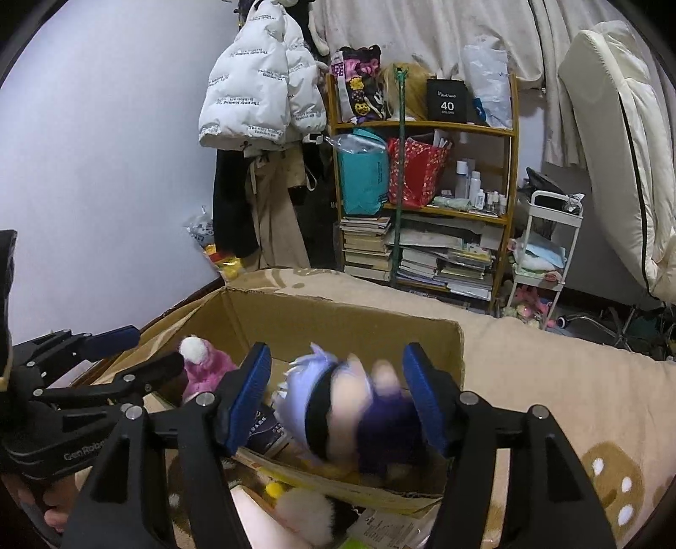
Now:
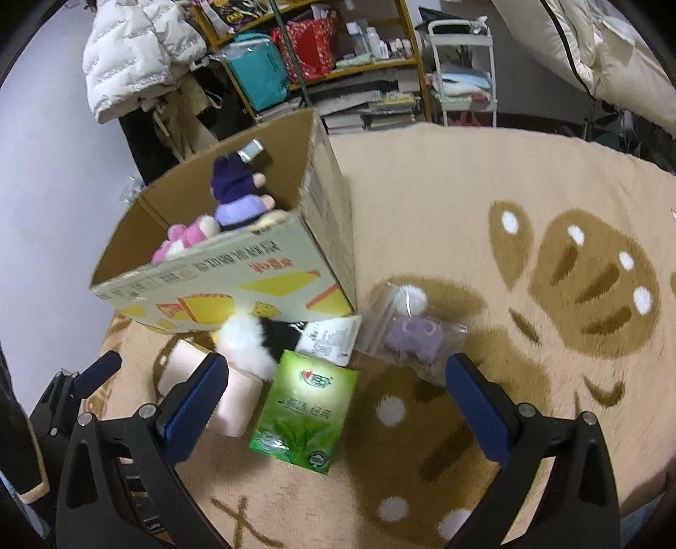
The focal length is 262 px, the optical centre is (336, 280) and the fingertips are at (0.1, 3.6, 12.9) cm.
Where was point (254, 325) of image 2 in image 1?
[328, 507]
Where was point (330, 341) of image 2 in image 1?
[383, 530]
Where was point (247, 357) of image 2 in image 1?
[314, 531]
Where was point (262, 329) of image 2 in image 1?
[334, 513]
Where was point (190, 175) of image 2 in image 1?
[294, 310]
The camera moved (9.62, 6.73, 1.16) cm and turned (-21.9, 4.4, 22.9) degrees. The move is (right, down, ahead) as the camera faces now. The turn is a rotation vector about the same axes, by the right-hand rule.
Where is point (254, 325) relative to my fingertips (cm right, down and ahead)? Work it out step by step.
Match in image 1: (328, 507)
Lens distortion: too large to triangulate
Depth: about 18.2 cm
Right of the camera: about -6.0 cm
Down from the camera: about 3.3 cm
From the fingertips = (right, down, depth) - fingertips = (-6.0, 3.3, 18.2) - (0.1, 3.6, 12.9) = (-6.1, -0.3, 5.3) cm
Would closing now pinch that exact spot? no
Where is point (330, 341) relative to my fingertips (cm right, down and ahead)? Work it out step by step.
Match in image 1: (383, 530)
Lens distortion: too large to triangulate
Depth: about 19.3 cm
Right of the camera = (x - centre x) * depth / focal length = (330 - 336) * 19.3 / 262 = -0.4 cm
Down from the camera = (y - centre y) * depth / focal length = (341 - 280) * 19.3 / 262 = 4.5 cm
From the fingertips = (right, down, depth) - fingertips = (-0.4, 4.5, 19.3) - (0.1, 3.6, 12.9) = (-0.5, 0.9, 6.4) cm
Would closing now pinch that exact spot? no
